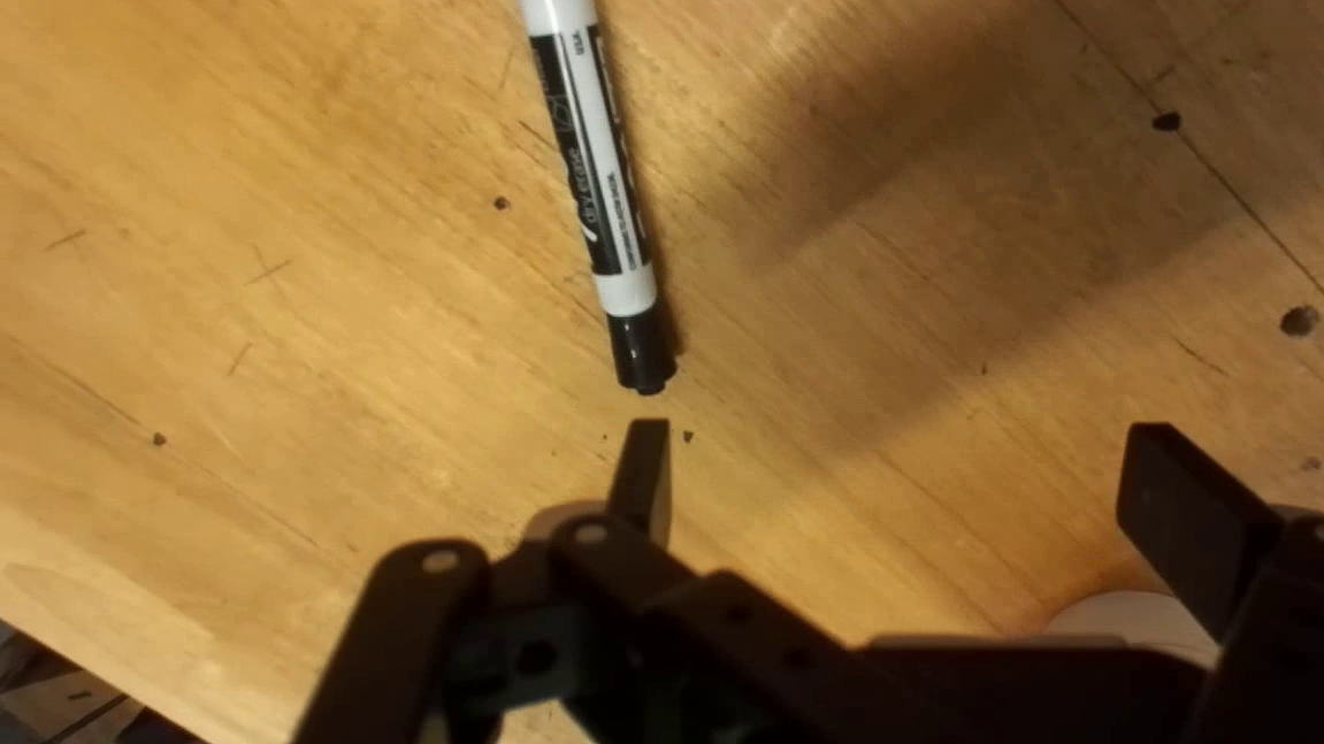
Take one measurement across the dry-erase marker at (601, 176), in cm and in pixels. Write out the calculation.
Physical span ≈ 1.7 cm
Opposite edges: (568, 185), (632, 169)
Apparent span = √((632 − 568)² + (185 − 169)²) = 66 px
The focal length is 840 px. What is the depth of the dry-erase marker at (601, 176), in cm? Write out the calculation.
Distance = focal length × physical span ÷ apparent span = 840 × 1.7 ÷ 66 = 21.6 cm
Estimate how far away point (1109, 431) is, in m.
0.254
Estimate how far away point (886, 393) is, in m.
0.258
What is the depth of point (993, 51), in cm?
20.9
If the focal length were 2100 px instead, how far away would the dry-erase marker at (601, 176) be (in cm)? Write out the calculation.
Distance = focal length × physical span ÷ apparent span = 2100 × 1.7 ÷ 66 = 54.1 cm
